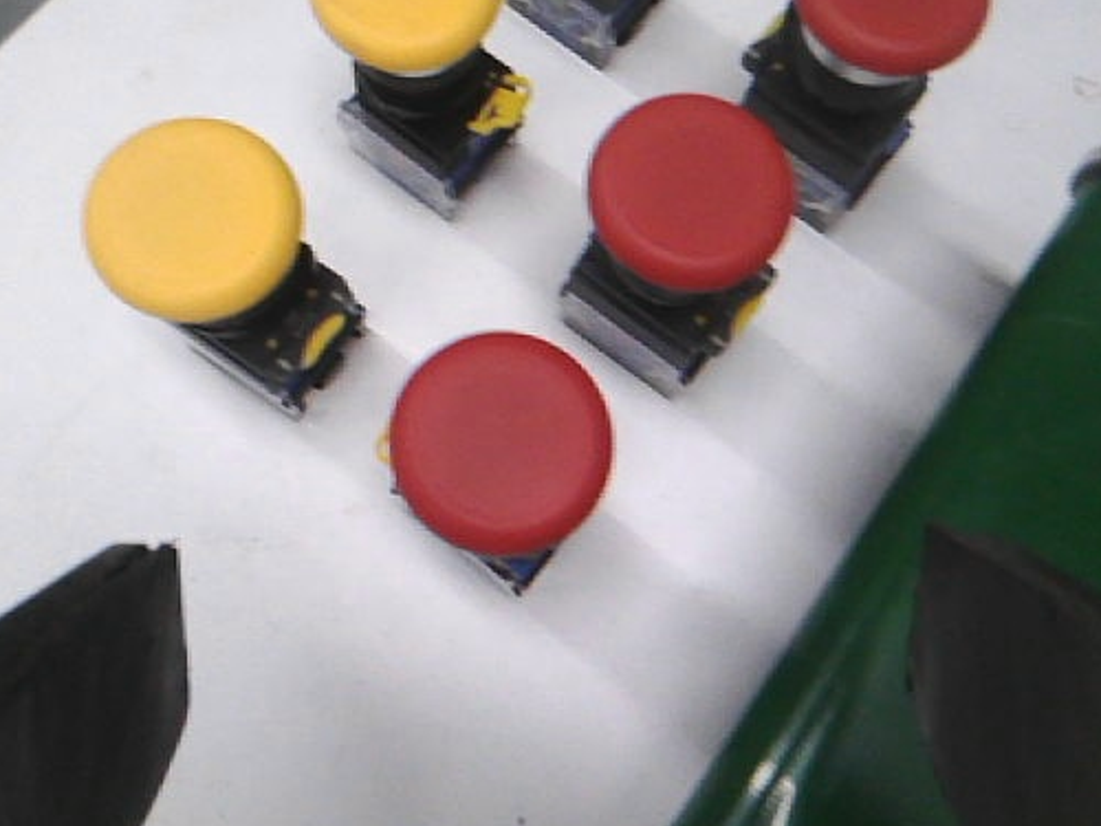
The real-world width of the yellow button @ x=197, y=201 is close to 4 centimeters.
